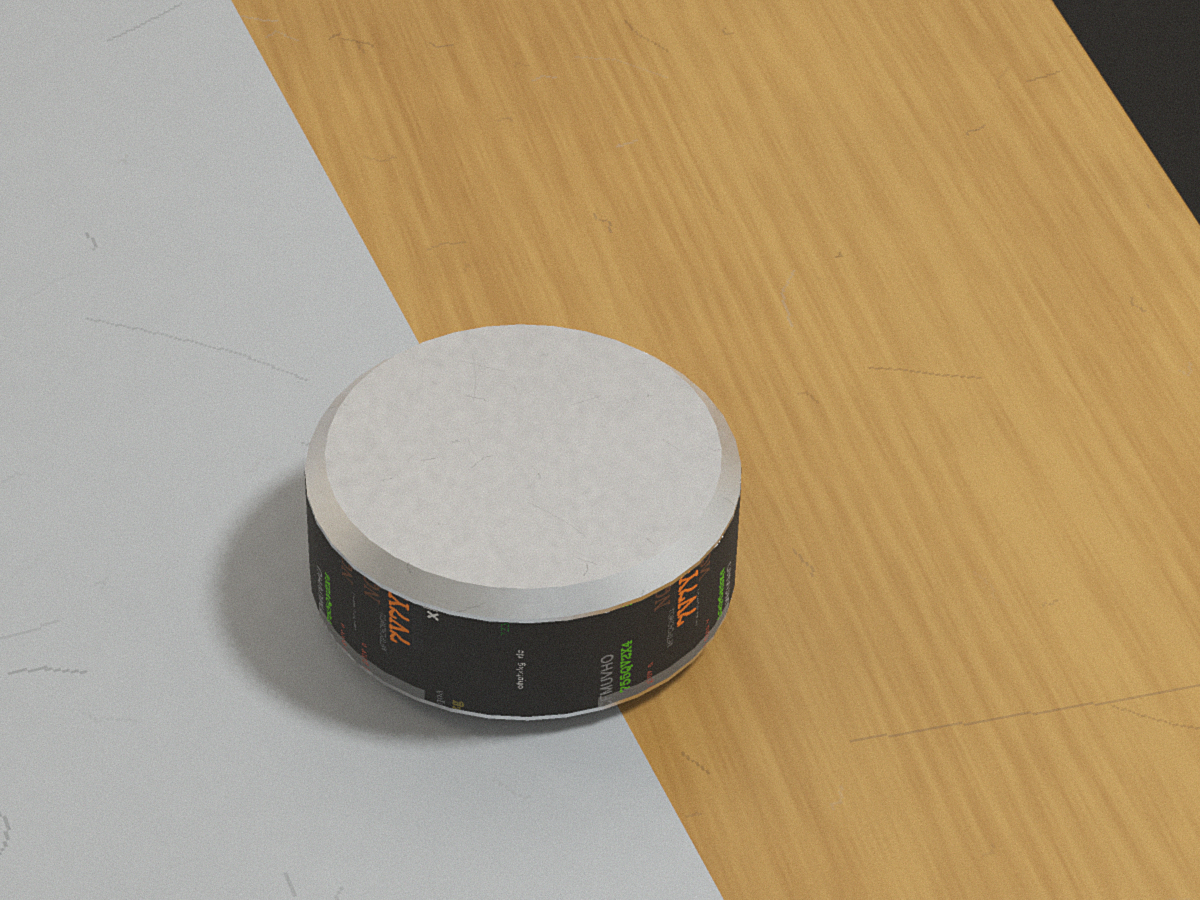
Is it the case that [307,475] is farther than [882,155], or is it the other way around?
[882,155]

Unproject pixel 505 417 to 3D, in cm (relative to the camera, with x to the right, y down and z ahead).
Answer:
(-1.9, -0.6, 65.9)

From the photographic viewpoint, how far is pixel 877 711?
0.650 m

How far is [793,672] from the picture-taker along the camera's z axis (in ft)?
2.157

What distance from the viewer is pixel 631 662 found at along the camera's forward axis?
25.12 inches

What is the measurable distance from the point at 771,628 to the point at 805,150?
0.524 ft

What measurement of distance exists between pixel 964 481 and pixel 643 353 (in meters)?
0.077

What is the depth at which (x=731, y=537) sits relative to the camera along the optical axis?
64.9 centimetres

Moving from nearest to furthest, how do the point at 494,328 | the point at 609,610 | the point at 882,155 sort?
the point at 609,610
the point at 494,328
the point at 882,155

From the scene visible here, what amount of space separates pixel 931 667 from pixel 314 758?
122mm

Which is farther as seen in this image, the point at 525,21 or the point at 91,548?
the point at 525,21

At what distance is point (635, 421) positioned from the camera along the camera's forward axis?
0.659m

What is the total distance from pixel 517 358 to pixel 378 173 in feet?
0.387

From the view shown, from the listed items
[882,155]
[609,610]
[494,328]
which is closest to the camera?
[609,610]

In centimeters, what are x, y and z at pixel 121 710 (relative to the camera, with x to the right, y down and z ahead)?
(-9.2, 5.0, 64.6)

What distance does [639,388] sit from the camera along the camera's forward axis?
666mm

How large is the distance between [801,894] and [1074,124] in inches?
9.91

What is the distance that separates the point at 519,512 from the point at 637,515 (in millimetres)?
22

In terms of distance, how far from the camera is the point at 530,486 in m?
0.644

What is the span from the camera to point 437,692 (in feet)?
2.099

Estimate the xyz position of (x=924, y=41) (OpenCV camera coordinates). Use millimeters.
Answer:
(79, -100, 820)

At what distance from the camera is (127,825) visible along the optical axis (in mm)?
624

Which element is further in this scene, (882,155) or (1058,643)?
(882,155)
